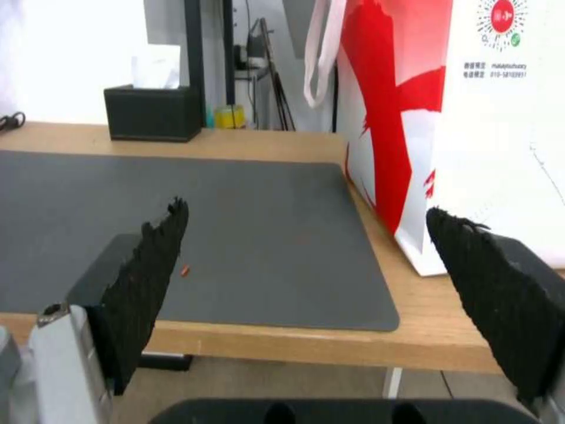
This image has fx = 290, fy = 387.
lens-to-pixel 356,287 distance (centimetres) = 29.0
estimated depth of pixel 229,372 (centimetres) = 121.9
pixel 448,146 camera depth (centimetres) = 26.8
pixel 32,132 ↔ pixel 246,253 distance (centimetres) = 78.2
